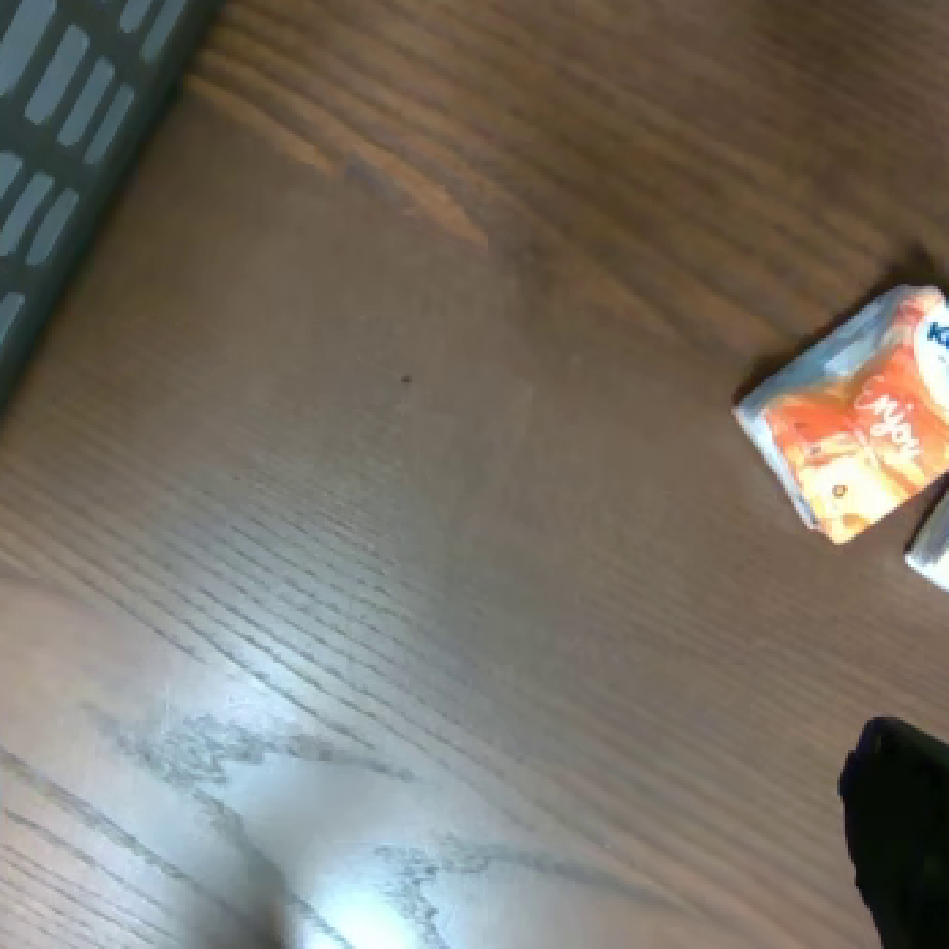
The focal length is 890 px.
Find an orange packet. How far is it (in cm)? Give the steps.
Pixel: (895, 399)
Endpoints: (827, 336), (930, 481)
Size in the image = √((930 − 827)² + (481 − 336)²) = 178 px
Physical size ≈ 5.5 cm
Distance from the camera = focal length × physical size / size in the image = 890 × 5.5 / 178 = 27.5 cm
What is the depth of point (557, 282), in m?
0.31
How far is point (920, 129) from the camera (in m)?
0.30
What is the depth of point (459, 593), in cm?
31.5
